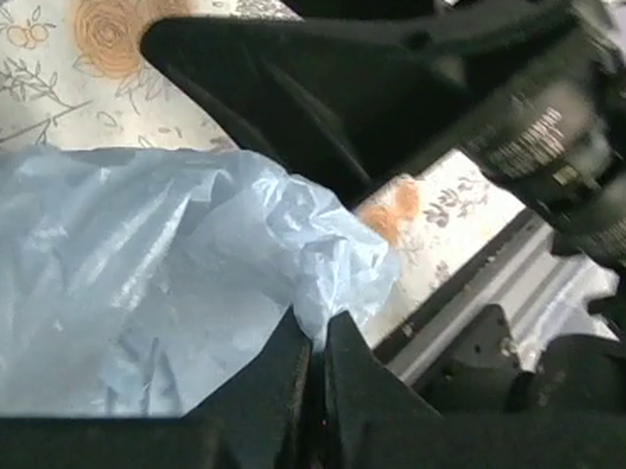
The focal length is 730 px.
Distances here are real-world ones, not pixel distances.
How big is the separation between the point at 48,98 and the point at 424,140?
7.97 inches

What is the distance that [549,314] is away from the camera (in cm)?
64.6

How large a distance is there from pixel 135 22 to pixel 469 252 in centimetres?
31.9

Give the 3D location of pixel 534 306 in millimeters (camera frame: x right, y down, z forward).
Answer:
(192, 62, 627)

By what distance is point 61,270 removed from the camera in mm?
156

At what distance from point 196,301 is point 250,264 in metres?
0.017

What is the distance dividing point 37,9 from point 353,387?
0.981 feet

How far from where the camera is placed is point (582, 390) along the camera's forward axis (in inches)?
16.39

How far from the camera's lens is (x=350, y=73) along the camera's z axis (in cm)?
20.0

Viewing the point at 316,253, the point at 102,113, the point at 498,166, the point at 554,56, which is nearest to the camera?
the point at 316,253

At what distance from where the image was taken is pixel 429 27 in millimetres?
192

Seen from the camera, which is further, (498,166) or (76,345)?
(498,166)

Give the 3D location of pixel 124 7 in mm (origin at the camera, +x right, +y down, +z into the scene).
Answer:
(-96, -115, 366)

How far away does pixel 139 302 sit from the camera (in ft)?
0.533

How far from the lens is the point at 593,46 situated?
17.9cm

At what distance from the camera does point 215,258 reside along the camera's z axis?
6.29 inches

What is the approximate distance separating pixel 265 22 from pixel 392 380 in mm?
131

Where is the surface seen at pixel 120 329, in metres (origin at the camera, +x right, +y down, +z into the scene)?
(-0.042, 0.021, 0.160)

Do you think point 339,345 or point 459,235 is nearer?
point 339,345

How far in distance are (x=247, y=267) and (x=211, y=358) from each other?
0.076 ft

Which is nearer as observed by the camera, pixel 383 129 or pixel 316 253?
pixel 316 253

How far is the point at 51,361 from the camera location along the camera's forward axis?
0.159m

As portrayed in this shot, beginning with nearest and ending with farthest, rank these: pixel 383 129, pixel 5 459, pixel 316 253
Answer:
pixel 5 459, pixel 316 253, pixel 383 129
